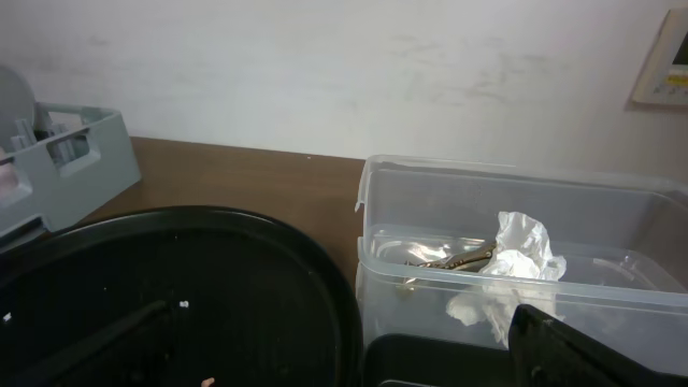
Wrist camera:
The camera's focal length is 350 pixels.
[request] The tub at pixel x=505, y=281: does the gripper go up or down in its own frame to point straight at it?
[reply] Down
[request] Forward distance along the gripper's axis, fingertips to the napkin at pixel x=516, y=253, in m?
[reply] Approximately 0.171 meters
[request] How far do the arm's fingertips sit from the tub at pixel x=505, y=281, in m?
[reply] Approximately 0.170 meters
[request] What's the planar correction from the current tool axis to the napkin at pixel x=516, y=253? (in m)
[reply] Right by 0.145 meters, down by 0.095 meters
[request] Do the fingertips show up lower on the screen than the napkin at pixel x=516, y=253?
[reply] Yes
